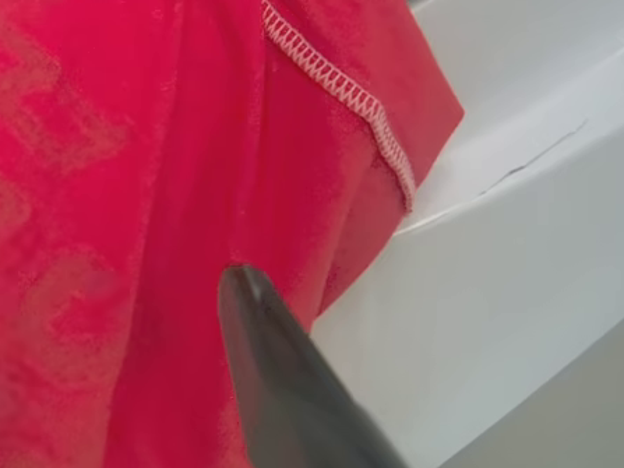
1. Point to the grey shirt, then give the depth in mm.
Not found.
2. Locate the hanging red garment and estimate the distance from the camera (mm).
85,249, 160mm
